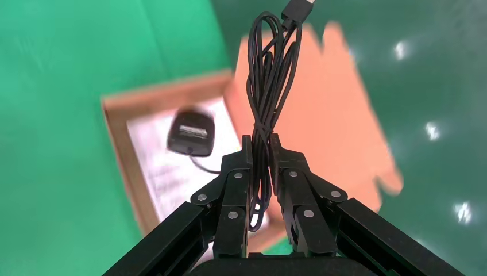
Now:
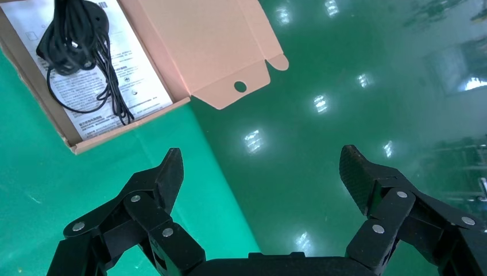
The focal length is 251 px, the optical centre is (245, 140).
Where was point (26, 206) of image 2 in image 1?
out of view
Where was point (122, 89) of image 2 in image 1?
hidden
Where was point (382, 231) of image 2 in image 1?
on the gripper
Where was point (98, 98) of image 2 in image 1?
hidden
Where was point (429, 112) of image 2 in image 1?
out of view
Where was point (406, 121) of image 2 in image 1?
out of view
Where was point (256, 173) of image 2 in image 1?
out of view
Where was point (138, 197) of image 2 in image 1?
on the gripper
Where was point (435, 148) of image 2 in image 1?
out of view
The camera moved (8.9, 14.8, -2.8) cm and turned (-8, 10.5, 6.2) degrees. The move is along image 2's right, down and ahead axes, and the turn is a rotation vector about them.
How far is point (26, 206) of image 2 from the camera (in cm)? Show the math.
Same point in image 1: out of view, so can't triangulate
Depth: about 31.2 cm
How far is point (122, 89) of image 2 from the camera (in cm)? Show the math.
Same point in image 1: hidden, so can't triangulate
Depth: about 39.5 cm
